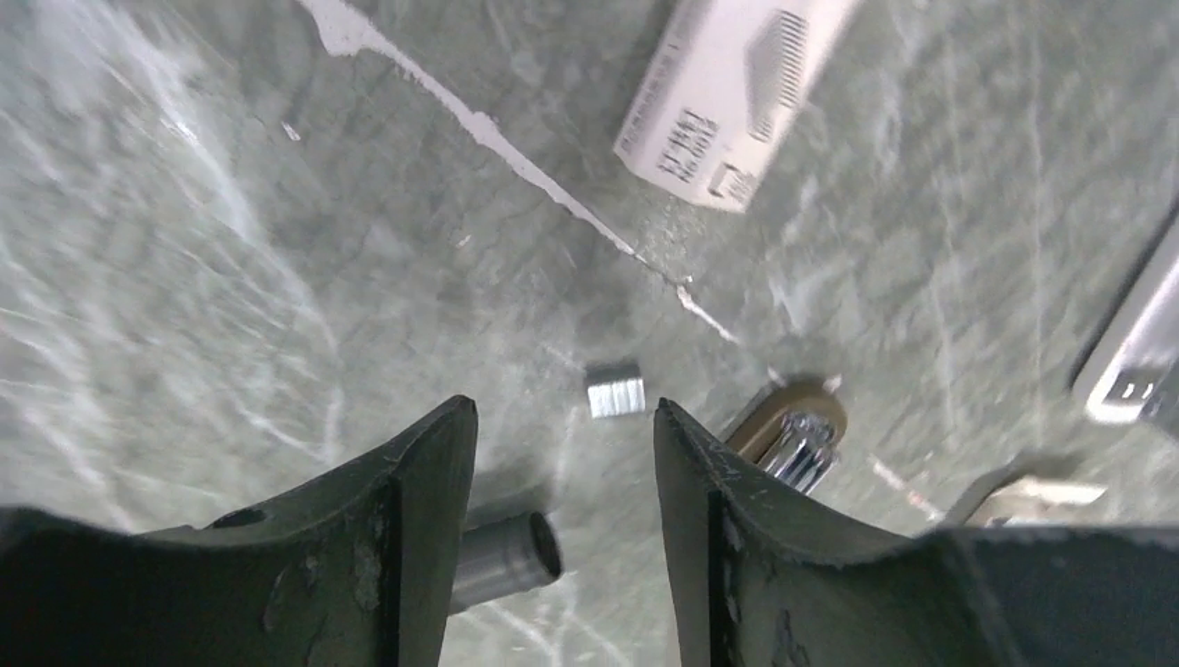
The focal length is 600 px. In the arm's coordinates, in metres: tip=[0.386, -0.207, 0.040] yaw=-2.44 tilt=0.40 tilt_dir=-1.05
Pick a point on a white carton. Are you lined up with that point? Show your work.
White carton: at (743, 52)
Going straight down, the gripper lands at: (560, 357)
Error right in the image ≈ 0.034 m
Error up in the image ≈ 0.080 m
Image right, in the arm's axes = (cos(yaw), sin(yaw)) = (cos(-2.44), sin(-2.44)) = (-0.764, -0.645)
Image up, in the arm's axes = (-sin(yaw), cos(yaw)) = (0.645, -0.764)
Move = error right × image right + error up × image up = 0.034 × (-0.764, -0.645) + 0.080 × (0.645, -0.764) = (0.026, -0.083) m
Goal = tip + move = (0.386, -0.207) + (0.026, -0.083) = (0.412, -0.290) m
Length of the move = √(0.026² + (-0.083)²) = 0.087 m
Lined up (within 0.02 m)? 0.087 ≥ 0.02, so no
